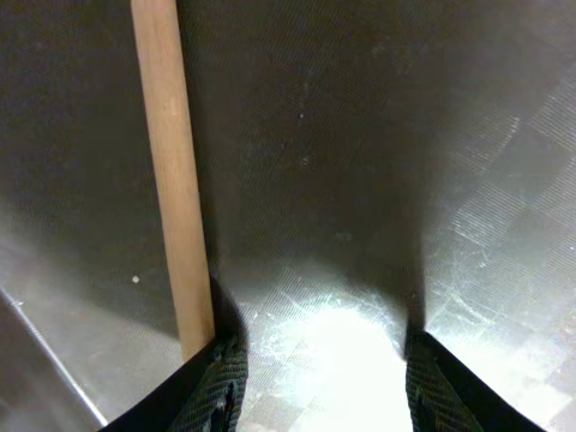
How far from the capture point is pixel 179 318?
9.4 cm

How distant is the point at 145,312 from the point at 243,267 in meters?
0.027

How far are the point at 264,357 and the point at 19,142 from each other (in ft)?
0.232

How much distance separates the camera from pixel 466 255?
0.272 ft

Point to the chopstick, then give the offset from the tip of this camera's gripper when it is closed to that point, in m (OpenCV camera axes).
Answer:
(173, 180), offset (-0.029, -0.041, -0.017)

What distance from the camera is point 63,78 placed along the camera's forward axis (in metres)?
0.073

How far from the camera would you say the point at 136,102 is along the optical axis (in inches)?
2.91

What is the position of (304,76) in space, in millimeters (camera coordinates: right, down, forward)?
(3, -25, 70)

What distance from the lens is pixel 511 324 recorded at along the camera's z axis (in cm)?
9.0

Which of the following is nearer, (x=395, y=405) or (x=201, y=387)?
(x=201, y=387)

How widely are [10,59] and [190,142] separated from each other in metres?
0.033

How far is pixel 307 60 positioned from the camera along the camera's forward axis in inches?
2.69

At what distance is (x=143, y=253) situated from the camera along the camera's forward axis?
0.088m

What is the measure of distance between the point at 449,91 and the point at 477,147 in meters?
0.012

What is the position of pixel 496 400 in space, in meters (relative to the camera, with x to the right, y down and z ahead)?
(0.034, 0.031, 0.062)

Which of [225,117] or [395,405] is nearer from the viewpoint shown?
[225,117]

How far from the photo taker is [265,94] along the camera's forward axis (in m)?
0.072
